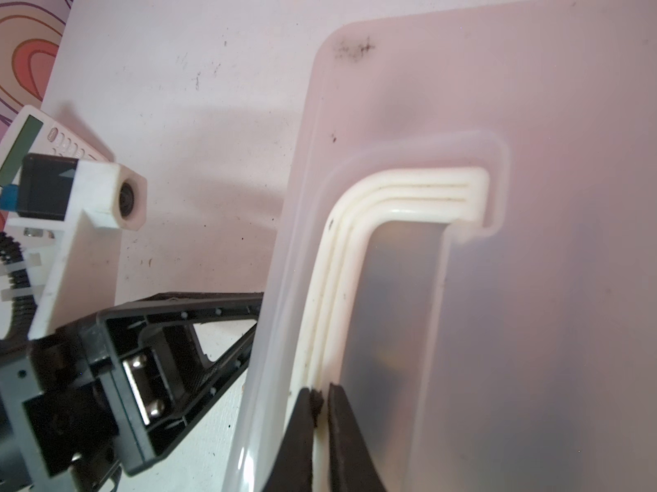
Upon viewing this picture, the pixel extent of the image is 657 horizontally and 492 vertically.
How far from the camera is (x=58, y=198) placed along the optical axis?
12.9cm

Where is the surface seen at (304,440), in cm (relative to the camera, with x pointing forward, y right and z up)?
(6.9, -0.6, -4.6)

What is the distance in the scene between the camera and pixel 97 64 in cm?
37.6

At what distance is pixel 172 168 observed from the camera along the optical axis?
0.300m

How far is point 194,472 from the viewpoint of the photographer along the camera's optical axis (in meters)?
0.238

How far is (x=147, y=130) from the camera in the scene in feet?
1.059

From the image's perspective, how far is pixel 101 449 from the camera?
0.113 metres

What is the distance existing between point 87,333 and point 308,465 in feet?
0.362

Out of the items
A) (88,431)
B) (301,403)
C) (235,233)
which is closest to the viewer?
(301,403)

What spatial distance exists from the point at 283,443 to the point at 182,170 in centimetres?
29.8

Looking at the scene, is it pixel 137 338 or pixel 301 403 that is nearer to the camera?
pixel 301 403

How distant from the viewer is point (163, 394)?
0.407ft

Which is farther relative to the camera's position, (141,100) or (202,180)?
(141,100)

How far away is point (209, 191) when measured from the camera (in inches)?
10.99

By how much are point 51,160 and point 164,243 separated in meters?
0.166

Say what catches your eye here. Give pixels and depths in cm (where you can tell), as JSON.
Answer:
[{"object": "translucent lid", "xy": [578, 255]}, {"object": "white handle", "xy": [408, 192], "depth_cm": 8.6}]

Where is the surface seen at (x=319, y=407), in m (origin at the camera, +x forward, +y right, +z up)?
(0.090, -0.003, -0.049)

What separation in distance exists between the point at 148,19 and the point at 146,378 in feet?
1.457
